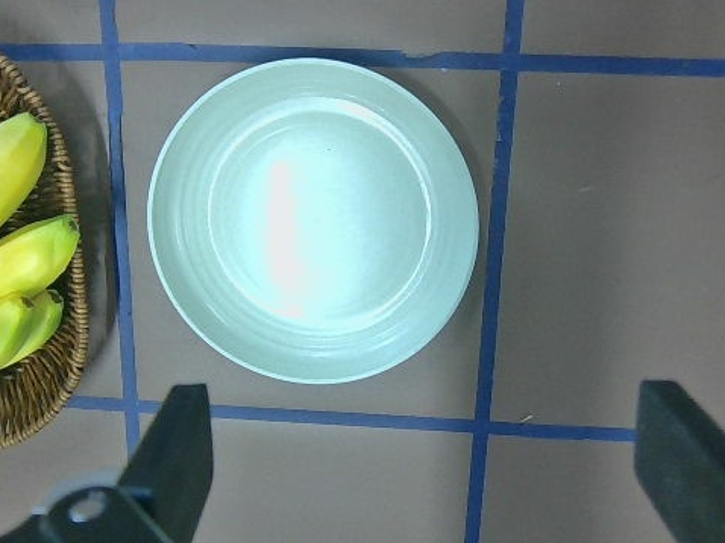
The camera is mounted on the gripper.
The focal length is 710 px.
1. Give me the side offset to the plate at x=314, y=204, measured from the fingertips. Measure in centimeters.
5.3 cm to the left.
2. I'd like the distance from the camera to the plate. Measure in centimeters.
43.5 cm.
